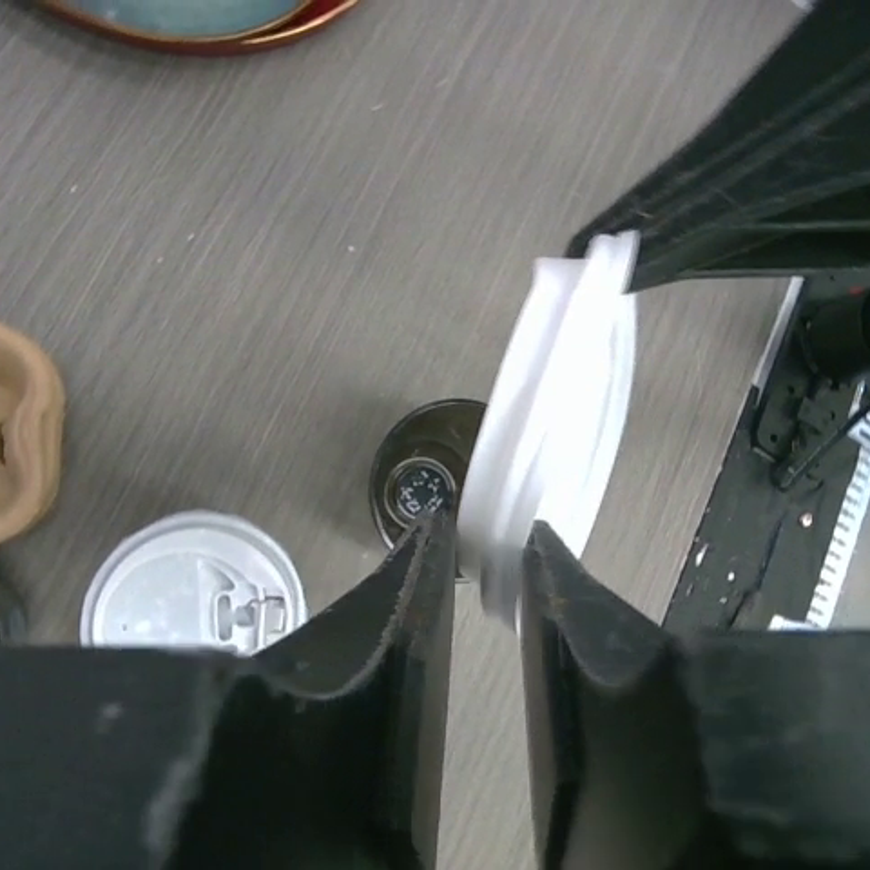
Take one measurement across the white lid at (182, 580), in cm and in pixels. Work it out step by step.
Real size ~ 8.1 cm
Edges: (97, 575), (299, 587)
Size in the image = sqrt((299 - 97)**2 + (587 - 575)**2) = 202 px
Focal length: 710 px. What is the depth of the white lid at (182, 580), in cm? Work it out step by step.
Depth = focal length * real size / size in the image = 710 * 8.1 / 202 = 28.5 cm
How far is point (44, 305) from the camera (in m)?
0.38
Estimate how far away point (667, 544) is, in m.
0.48
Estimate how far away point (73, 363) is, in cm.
37.9
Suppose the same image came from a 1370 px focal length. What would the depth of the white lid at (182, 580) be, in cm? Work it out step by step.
Depth = focal length * real size / size in the image = 1370 * 8.1 / 202 = 54.9 cm
